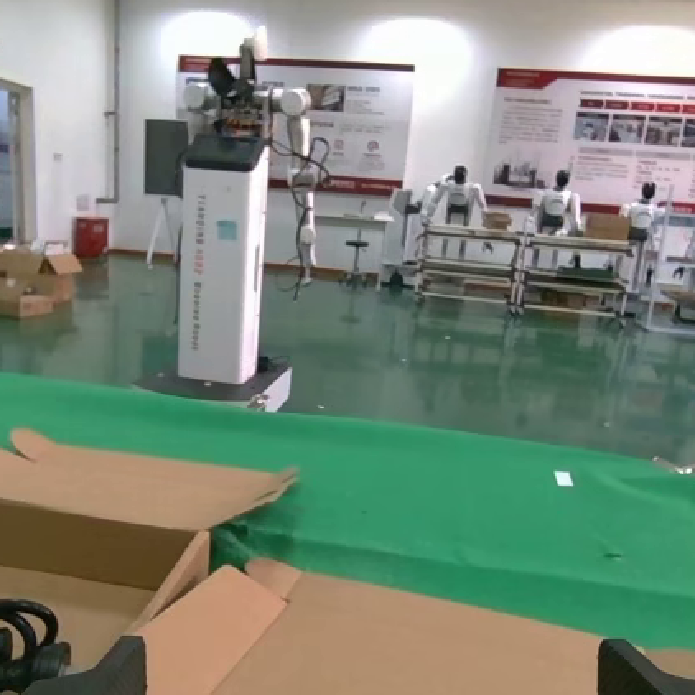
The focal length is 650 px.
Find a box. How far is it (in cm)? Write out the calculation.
Pixel: (603, 226)
Endpoints: (587, 225), (628, 228)
Size in the image = sqrt((628 - 587)**2 + (228 - 225)**2) = 41 px
Real size ~ 38.6 cm
Distance from the camera = focal length * real size / size in the image = 650 * 38.6 / 41 = 612.0 cm
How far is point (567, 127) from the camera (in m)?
6.335
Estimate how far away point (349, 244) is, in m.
6.797
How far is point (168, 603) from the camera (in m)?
0.368
